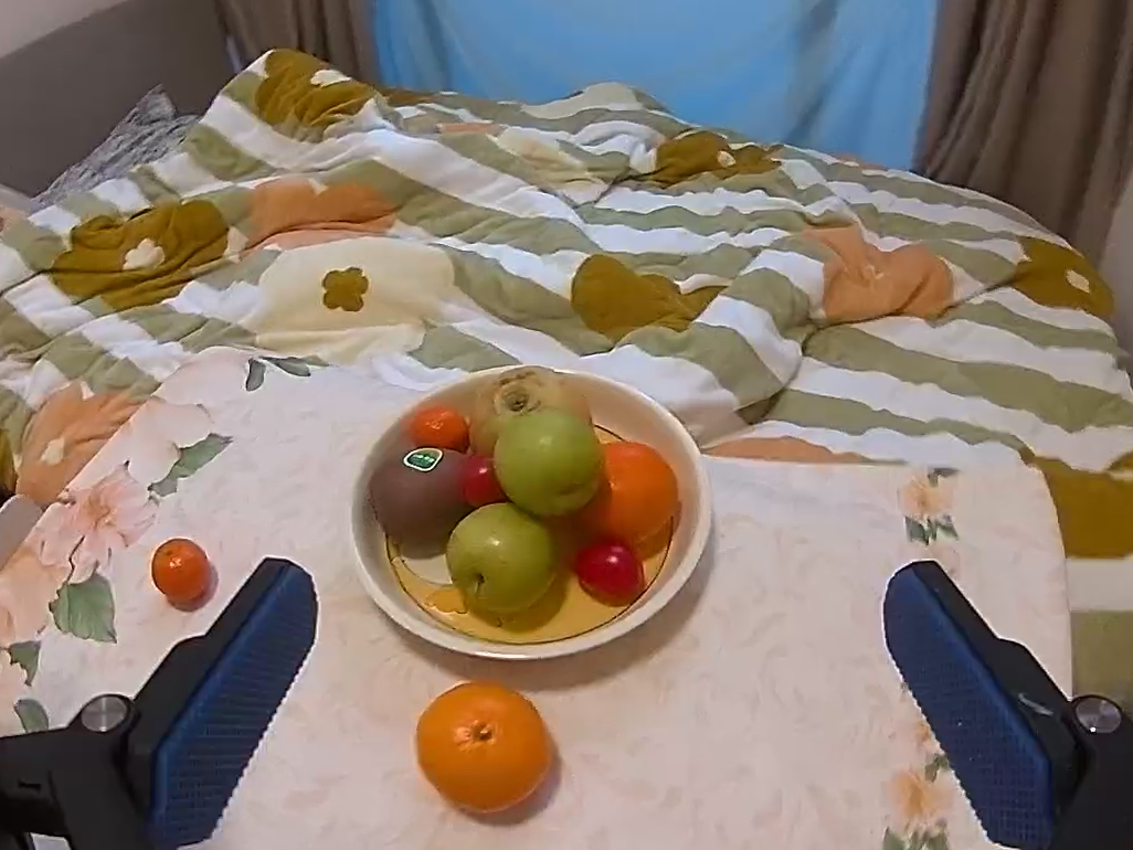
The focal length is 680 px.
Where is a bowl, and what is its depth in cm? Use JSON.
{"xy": [622, 412], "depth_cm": 42.1}
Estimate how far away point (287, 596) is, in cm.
9.6
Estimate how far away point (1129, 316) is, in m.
0.96
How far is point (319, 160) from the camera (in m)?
1.00
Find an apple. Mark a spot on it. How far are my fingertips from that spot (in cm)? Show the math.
Where the fingertips would meet: at (602, 563), depth ≈ 12.9 cm
Apple: at (498, 551), depth ≈ 31.0 cm
Forward = object depth - fingertip depth = 31.0 - 12.9 = 18.1 cm
Right of the fingertips ≈ -4.7 cm
Down from the fingertips ≈ 4.6 cm
Distance = √(forward² + right² + down²) = √(18.1² + (-4.7)² + 4.6²) = 19.3 cm
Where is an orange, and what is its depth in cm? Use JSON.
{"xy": [480, 735], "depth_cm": 24.6}
